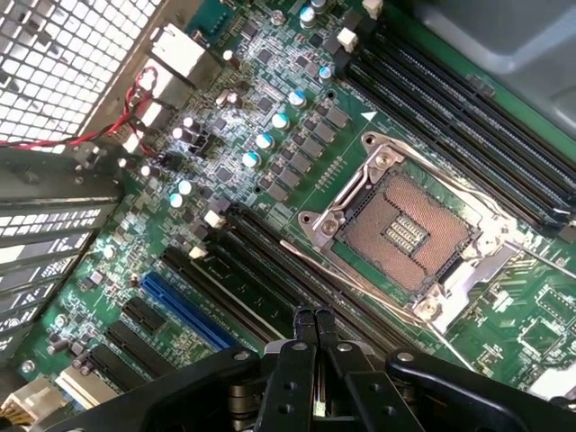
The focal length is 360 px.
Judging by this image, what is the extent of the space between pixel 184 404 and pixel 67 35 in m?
0.14

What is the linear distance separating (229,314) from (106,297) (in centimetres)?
8.5

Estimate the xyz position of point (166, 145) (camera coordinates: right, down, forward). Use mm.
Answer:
(-71, -44, 209)

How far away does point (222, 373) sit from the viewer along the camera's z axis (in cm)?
9.4

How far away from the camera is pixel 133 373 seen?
221mm

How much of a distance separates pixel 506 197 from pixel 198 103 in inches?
6.94

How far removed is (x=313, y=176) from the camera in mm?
199

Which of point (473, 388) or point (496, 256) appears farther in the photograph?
point (496, 256)

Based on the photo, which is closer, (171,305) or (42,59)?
(42,59)

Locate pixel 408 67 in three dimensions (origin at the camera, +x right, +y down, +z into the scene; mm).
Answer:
(64, -80, 186)

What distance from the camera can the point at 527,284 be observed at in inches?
7.39

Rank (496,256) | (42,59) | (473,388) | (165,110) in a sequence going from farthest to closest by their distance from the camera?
(165,110) > (496,256) > (42,59) > (473,388)

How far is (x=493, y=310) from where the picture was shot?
19.1 cm

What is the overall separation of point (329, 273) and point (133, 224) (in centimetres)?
12.4

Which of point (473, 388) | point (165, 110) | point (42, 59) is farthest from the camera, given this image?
point (165, 110)

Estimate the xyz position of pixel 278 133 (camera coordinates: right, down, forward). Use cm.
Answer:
(-0.5, -4.9, 20.0)

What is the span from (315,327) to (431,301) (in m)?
0.09

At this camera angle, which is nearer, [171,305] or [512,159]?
[512,159]

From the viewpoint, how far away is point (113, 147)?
204mm

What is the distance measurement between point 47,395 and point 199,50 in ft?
0.75

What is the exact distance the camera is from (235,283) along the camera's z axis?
0.19 m

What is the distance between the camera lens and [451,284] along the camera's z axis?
0.617 ft

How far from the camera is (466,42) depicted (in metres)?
0.18
